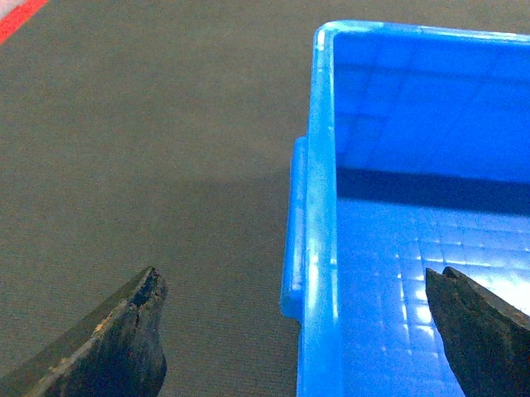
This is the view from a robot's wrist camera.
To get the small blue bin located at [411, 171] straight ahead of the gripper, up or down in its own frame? Down.
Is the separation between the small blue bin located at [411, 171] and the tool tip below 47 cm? Yes.
